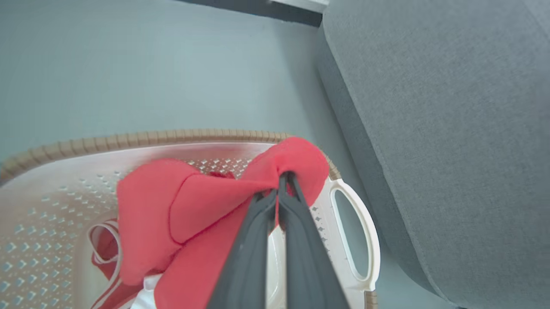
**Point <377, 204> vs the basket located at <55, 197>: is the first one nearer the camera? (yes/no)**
no

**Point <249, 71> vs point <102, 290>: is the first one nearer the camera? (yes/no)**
no

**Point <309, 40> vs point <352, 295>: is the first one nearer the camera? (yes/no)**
no

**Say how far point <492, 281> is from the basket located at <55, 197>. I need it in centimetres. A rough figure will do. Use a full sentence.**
Measured point to point, point <492, 281> and the basket located at <55, 197> are 46 centimeters apart.

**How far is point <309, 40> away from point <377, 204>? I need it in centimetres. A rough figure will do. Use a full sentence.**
A string stretched from point <309, 40> to point <377, 204> would measure 42 centimeters.

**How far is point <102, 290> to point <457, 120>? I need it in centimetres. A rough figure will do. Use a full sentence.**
Between point <102, 290> and point <457, 120>, the distance is 44 centimeters.

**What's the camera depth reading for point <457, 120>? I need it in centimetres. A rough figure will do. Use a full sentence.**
Measured from the camera, point <457, 120> is 24 centimeters away.

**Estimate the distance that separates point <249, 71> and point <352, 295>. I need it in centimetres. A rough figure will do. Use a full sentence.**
Point <249, 71> and point <352, 295> sit about 40 centimeters from each other.

